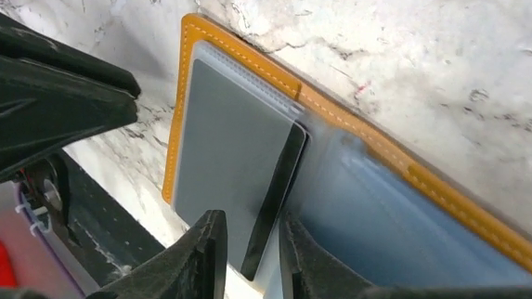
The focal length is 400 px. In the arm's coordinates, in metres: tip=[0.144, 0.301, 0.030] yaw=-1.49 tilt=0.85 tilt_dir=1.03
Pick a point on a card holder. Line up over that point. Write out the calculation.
Card holder: at (371, 199)
Spot straight below the gripper: (266, 211)
Offset right in the image ≈ 0.043 m
Offset up in the image ≈ 0.021 m
Image right, in the arm's axes = (cos(yaw), sin(yaw)) = (cos(-1.49), sin(-1.49)) = (0.081, -0.997)
Image up, in the arm's axes = (-sin(yaw), cos(yaw)) = (0.997, 0.081)
Move = offset right * image right + offset up * image up = 0.043 * (0.081, -0.997) + 0.021 * (0.997, 0.081) = (0.024, -0.041) m
Goal = tip + move = (0.144, 0.301) + (0.024, -0.041) = (0.168, 0.260) m
Length of the move = sqrt(0.024^2 + (-0.041)^2) = 0.048 m
Lined up to begin with (within 0.02 m)? 0.048 >= 0.02, so no
